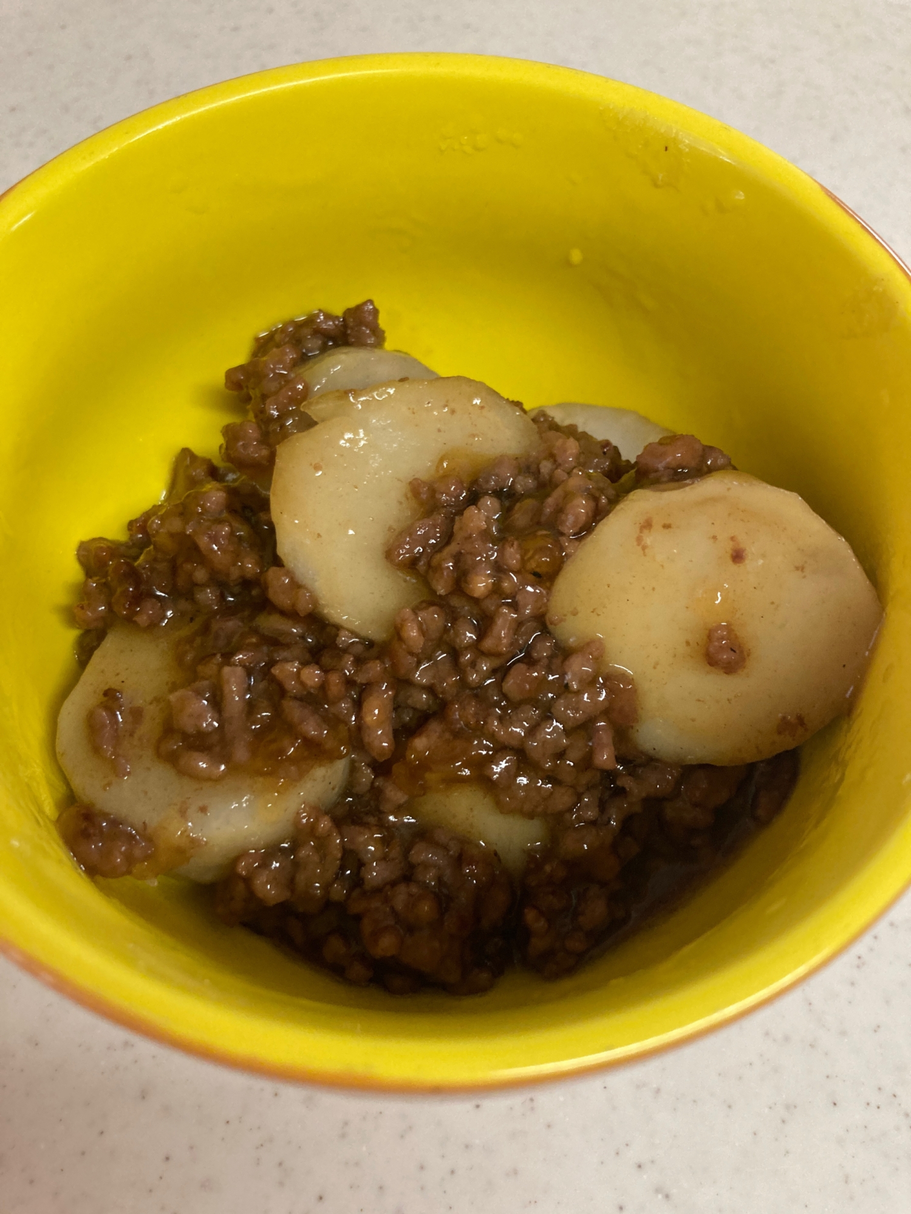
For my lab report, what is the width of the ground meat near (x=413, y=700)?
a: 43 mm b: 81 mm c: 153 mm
b

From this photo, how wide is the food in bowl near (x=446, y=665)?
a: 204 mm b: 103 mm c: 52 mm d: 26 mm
b

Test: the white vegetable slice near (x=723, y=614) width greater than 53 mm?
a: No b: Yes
a

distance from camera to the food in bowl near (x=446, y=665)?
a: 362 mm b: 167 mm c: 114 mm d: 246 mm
b

